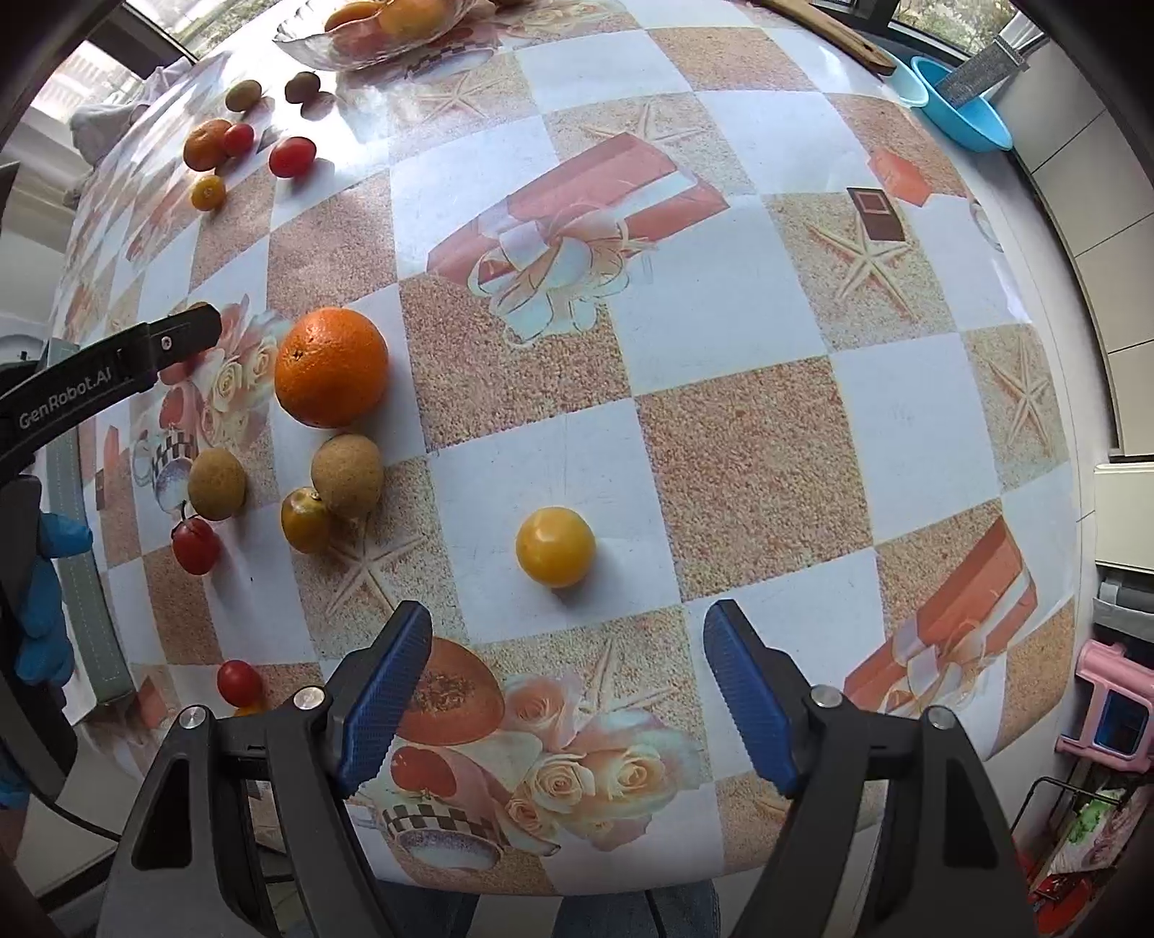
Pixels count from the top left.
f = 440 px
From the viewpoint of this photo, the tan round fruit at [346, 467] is 117mm away.
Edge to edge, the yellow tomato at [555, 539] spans 22mm.
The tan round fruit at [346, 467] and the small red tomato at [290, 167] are 158mm apart.
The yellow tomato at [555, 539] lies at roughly 115mm from the camera.
